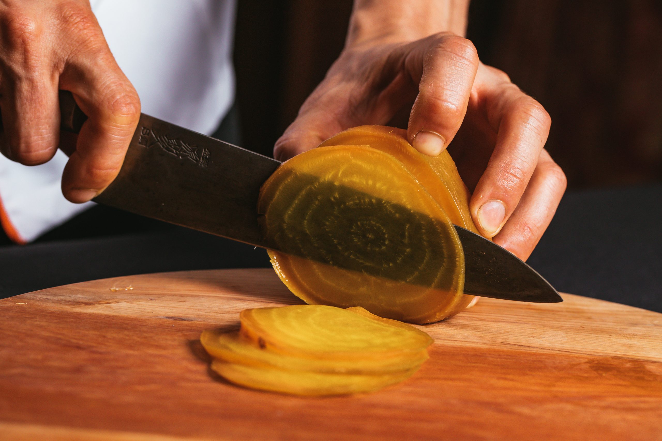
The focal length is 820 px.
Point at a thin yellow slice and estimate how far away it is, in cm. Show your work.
Position in the image: (291, 362)
Edge pixels: (200, 340), (424, 360)
Size in pixels = √((424 - 200)² + (360 - 340)²) = 225 px
Actual size ≈ 7.7 cm
Depth = focal length · actual size / size in pixels = 820 · 7.7 / 225 = 28.1 cm
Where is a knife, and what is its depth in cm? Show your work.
Position in the image: (234, 190)
Edge pixels: (64, 126), (560, 297)
Size in pixels = √((560 - 64)² + (297 - 126)²) = 525 px
Actual size ≈ 22.6 cm
Depth = focal length · actual size / size in pixels = 820 · 22.6 / 525 = 35.3 cm
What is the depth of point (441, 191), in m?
0.327
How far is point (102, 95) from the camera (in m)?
0.322
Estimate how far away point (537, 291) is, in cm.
33.8
